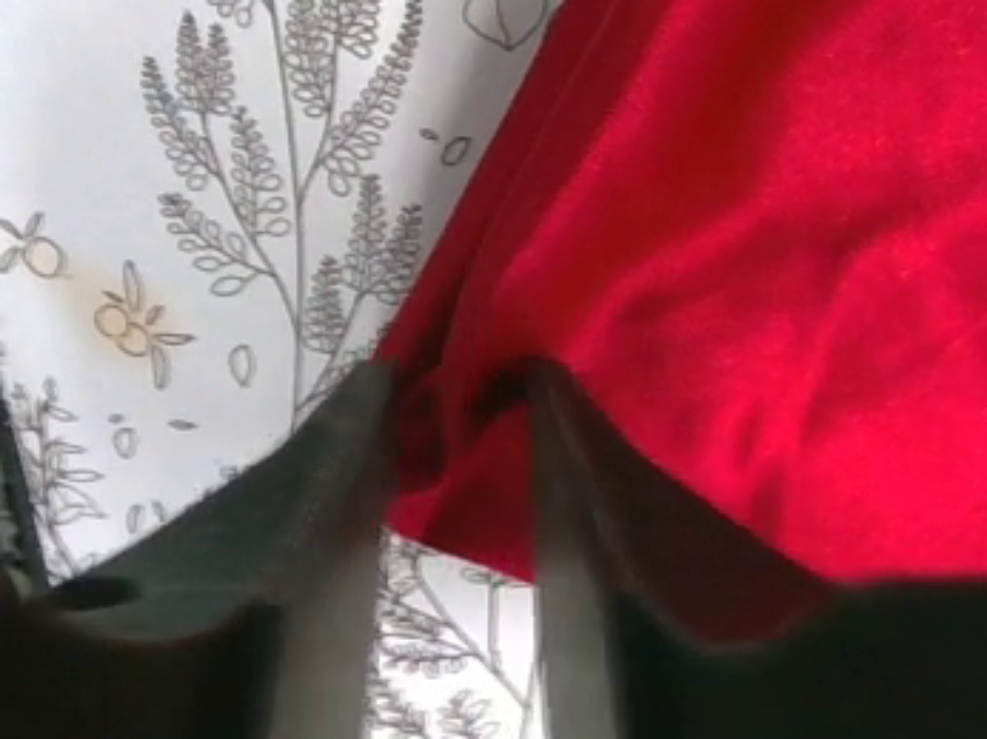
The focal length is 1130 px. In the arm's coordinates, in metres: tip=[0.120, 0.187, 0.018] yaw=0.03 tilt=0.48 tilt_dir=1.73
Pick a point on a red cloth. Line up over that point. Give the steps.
Red cloth: pixel (928, 178)
Going straight down, the gripper lands at: (458, 384)
Error right in the image ≈ 0.058 m
Error up in the image ≈ 0.029 m
Image right, in the arm's axes = (cos(yaw), sin(yaw)) = (cos(0.03), sin(0.03)) = (1.000, 0.030)
Image up, in the arm's axes = (-sin(yaw), cos(yaw)) = (-0.030, 1.000)
Move = error right · image right + error up · image up = 0.058 · (1.000, 0.030) + 0.029 · (-0.030, 1.000) = (0.057, 0.031) m
New position = tip + move = (0.120, 0.187) + (0.057, 0.031) = (0.177, 0.218) m
Length of the move = √(0.057² + 0.031²) = 0.065 m
Lined up already (within 0.02 m)? 0.065 ≥ 0.02, so no
